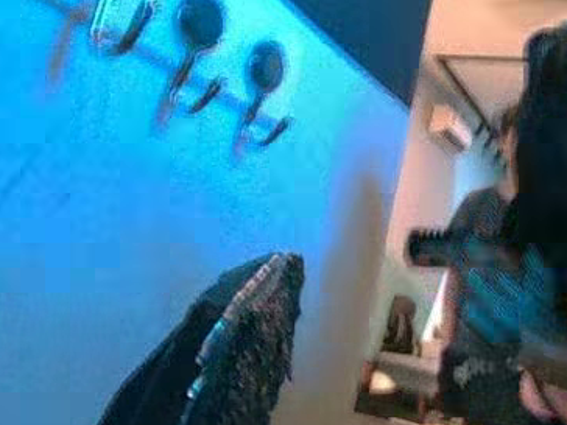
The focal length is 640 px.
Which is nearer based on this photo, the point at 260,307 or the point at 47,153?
the point at 260,307

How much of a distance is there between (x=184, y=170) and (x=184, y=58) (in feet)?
0.139

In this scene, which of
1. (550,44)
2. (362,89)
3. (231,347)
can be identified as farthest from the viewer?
(362,89)

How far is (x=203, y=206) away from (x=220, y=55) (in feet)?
0.199

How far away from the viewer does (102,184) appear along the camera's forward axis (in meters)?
0.218

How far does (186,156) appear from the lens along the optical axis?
24.7cm

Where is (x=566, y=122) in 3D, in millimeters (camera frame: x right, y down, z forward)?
(91, -29, 191)

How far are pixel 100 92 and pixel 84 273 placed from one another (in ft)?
0.193

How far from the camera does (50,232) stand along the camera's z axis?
0.674 ft

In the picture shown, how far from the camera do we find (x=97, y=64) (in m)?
0.206

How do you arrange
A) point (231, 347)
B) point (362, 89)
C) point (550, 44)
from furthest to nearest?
point (362, 89)
point (550, 44)
point (231, 347)

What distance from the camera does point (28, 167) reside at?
7.71 inches

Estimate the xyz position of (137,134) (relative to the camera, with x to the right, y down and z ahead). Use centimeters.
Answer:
(-4.9, -2.7, 22.5)

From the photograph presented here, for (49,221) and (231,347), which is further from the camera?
(49,221)

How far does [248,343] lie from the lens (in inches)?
3.72

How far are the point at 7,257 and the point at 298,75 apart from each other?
156 millimetres

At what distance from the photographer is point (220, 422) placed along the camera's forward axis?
0.083m

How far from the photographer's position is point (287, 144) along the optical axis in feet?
0.993

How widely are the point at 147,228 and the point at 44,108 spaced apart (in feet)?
0.198

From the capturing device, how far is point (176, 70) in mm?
233

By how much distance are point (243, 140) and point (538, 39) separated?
0.129 meters

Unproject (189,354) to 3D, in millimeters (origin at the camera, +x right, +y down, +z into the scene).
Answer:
(-12, 18, 84)
